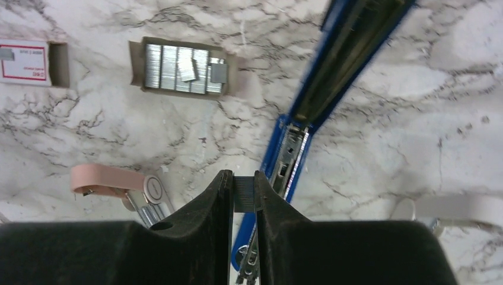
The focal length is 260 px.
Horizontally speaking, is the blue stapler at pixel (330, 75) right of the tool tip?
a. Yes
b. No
a
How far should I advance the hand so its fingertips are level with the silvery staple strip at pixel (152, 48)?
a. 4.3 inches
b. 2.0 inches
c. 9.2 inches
a
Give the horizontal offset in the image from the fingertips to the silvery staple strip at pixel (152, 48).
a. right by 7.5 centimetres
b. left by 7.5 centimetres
b
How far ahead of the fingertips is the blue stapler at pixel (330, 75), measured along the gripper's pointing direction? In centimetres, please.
1.6 centimetres.
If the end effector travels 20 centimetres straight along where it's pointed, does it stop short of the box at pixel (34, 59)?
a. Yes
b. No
b
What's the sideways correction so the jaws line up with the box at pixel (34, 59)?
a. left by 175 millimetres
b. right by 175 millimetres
a
